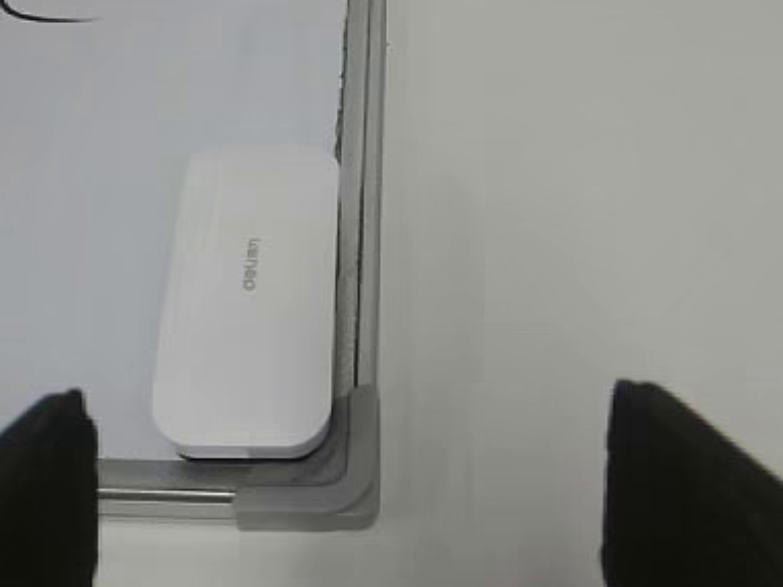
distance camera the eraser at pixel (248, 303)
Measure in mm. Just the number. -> 352
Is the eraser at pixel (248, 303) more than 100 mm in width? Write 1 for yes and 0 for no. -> 0
